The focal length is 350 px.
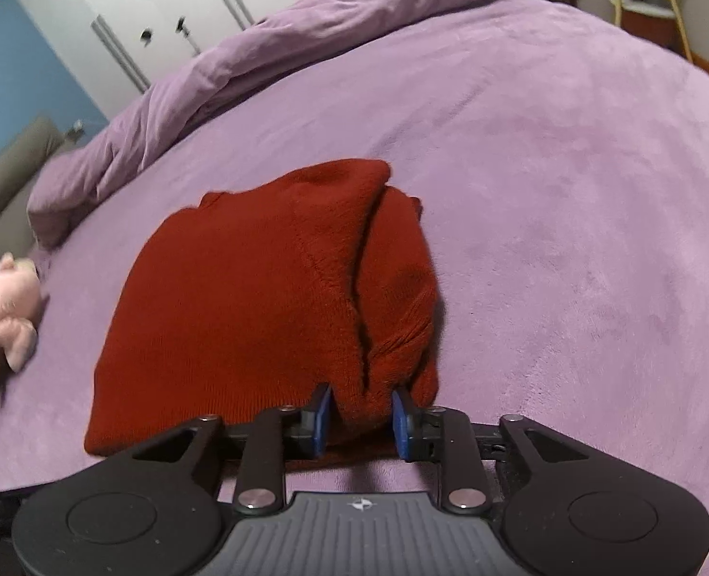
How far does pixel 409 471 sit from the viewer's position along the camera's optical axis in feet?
0.468

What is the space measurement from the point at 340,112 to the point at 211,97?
0.574m

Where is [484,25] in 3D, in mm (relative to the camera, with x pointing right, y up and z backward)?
(226, 473, -475)

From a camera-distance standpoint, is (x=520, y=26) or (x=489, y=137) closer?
(x=489, y=137)

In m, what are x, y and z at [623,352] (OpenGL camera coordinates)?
(0.124, -0.028, -0.128)

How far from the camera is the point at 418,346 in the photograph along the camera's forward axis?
159mm

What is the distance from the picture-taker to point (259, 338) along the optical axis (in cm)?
17.0

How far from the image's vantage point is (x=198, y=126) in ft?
2.680

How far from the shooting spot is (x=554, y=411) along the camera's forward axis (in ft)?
0.427

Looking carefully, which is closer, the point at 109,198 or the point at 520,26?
the point at 520,26

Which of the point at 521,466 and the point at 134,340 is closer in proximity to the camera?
the point at 521,466

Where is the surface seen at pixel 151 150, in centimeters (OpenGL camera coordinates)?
(-57.3, 39.6, -83.4)

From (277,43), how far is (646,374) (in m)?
0.895

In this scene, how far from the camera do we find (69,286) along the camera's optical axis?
57.3 centimetres

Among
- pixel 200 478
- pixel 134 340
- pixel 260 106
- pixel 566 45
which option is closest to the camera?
pixel 200 478

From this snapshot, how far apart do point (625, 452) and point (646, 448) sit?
0.011m

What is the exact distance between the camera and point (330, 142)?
1.231 feet

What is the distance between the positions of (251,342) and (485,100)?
31.7cm

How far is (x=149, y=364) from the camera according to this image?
0.604 feet

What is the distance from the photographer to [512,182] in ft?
0.731

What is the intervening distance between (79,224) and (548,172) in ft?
4.280

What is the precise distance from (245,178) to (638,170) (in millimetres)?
410

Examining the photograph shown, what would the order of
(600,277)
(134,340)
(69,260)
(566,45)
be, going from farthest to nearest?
(69,260) → (566,45) → (134,340) → (600,277)
